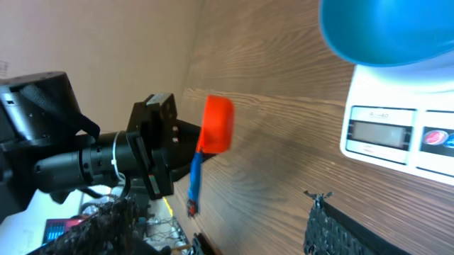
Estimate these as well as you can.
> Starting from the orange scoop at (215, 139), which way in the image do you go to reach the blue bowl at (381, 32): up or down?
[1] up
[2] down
1
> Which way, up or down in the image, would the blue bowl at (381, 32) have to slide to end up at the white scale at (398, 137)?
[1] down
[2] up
1
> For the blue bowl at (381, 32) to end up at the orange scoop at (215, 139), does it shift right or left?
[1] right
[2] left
2
